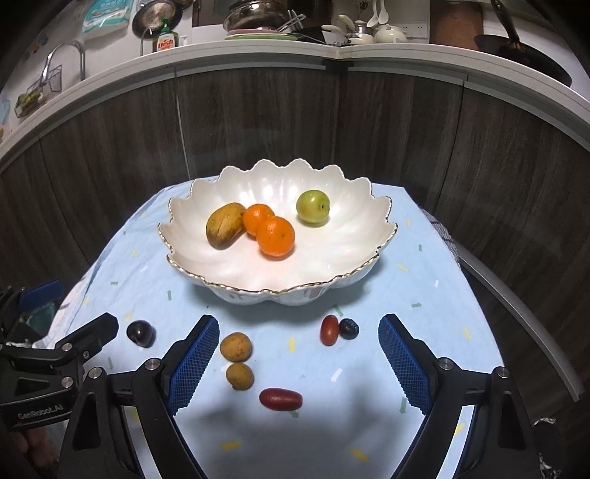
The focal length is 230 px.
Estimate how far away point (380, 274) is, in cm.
26.4
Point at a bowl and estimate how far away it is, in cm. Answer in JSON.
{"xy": [372, 225], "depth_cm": 27.4}
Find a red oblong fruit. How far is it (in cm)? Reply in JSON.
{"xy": [329, 330], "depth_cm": 19.7}
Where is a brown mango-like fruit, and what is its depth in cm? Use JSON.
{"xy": [225, 230], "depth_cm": 28.0}
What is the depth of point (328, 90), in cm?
52.7
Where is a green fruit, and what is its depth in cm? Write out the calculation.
Position in the image: (312, 206)
Edges: (313, 189), (313, 225)
Span in the image = 225 - 189 = 36 px
True span ≈ 5.0 cm
Depth = focal length * true span / span in the image = 230 * 5.0 / 36 = 31.9 cm
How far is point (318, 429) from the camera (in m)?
0.138
